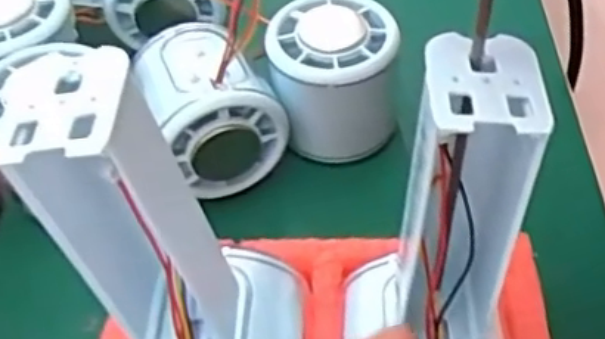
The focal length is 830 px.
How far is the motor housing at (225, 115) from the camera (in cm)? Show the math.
Opposite edges: (170, 27), (253, 186)
Real span ≈ 7.7 cm
Apparent span = √((253 - 170)² + (186 - 27)²) = 179 px
Depth = focal length × real span / apparent span = 830 × 7.7 / 179 = 35.7 cm
